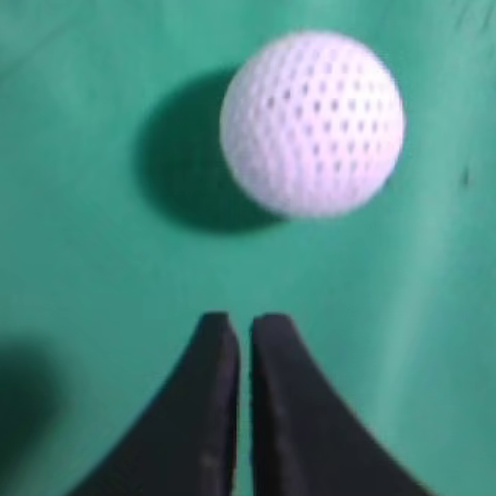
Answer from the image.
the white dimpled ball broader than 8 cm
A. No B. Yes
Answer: A.
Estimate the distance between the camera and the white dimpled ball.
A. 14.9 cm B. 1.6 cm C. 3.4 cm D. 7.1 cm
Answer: A.
